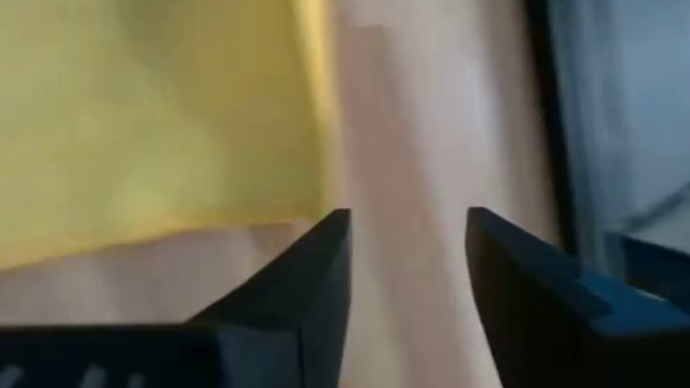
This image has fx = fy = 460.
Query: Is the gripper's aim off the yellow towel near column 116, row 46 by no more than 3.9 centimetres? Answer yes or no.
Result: no
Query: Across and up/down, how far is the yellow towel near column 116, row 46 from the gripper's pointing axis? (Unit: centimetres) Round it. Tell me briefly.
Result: Shift 8 centimetres to the left and 4 centimetres up.
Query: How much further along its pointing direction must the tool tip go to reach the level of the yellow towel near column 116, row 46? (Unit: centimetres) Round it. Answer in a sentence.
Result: Counting only the direction the gripper points, the yellow towel near column 116, row 46 is ahead of the jaw tips by 4 centimetres.
